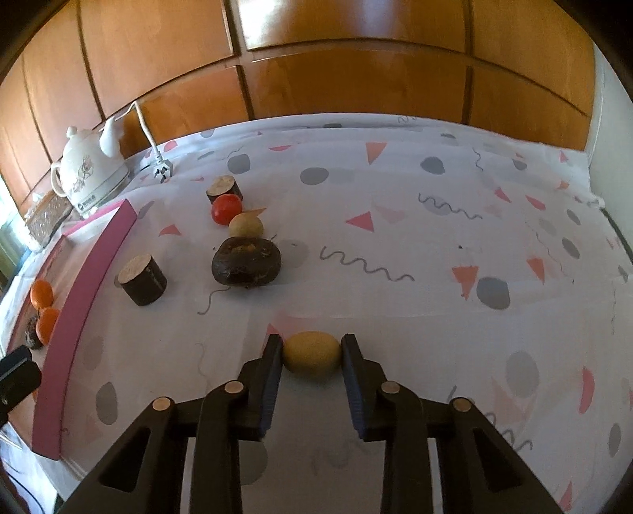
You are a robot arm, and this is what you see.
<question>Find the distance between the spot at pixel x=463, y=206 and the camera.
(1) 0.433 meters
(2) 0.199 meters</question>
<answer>2</answer>
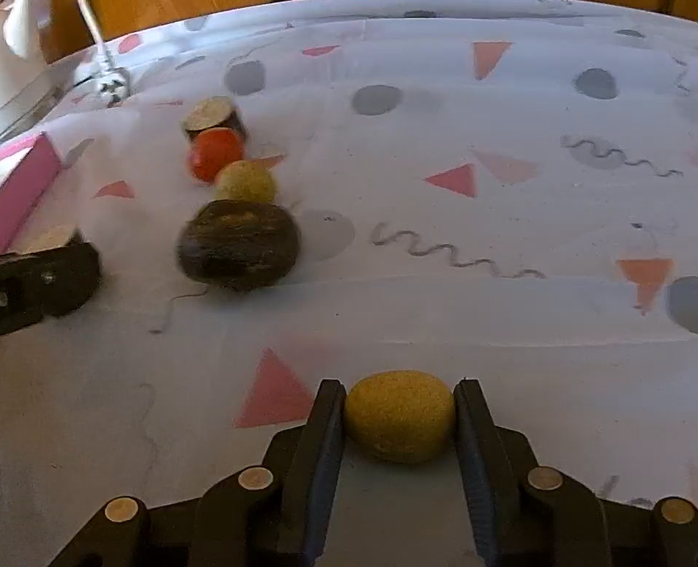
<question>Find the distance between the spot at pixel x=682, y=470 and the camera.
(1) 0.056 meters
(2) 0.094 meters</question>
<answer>2</answer>
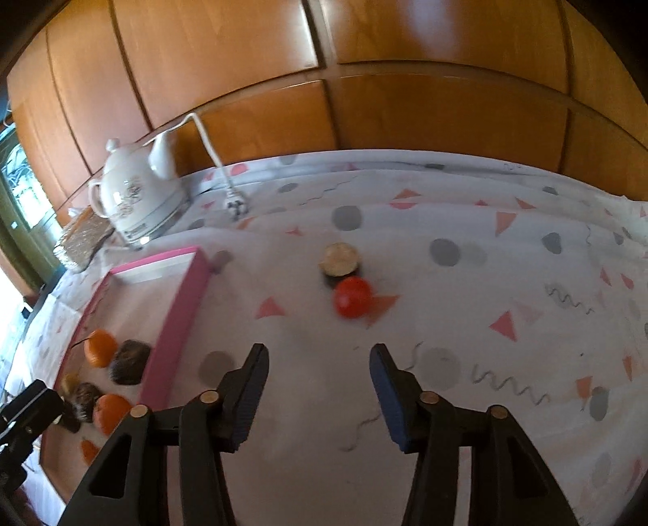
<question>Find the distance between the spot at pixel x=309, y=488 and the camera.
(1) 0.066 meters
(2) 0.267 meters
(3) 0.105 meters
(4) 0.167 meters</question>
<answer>3</answer>
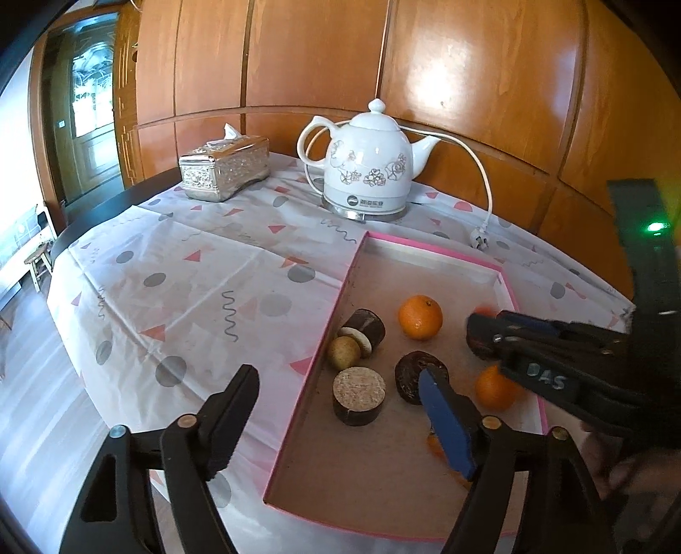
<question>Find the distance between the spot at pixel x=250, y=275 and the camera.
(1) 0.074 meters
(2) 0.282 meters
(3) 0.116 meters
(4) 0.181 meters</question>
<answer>2</answer>
